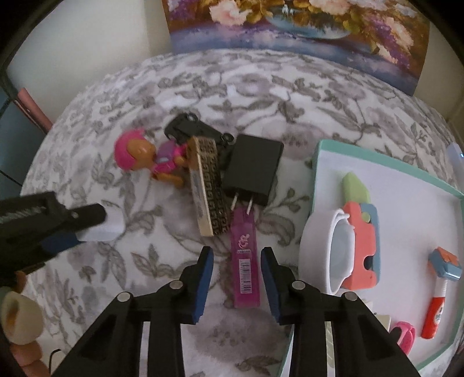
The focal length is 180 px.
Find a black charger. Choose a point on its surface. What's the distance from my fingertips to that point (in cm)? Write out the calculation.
Where the fingertips would meet: pixel (236, 253), depth ≈ 12.9 cm
Black charger: pixel (252, 169), depth ≈ 13.3 cm
Forward = object depth - fingertip depth = 13.3 - 12.9 = 0.4 cm
Right of the fingertips ≈ 1.2 cm
Down from the fingertips ≈ -6.3 cm
Total distance = √(forward² + right² + down²) = √(0.4² + 1.2² + (-6.3)²) = 6.4 cm
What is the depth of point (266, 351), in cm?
10.7
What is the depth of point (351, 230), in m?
0.107
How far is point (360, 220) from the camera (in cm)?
11.3
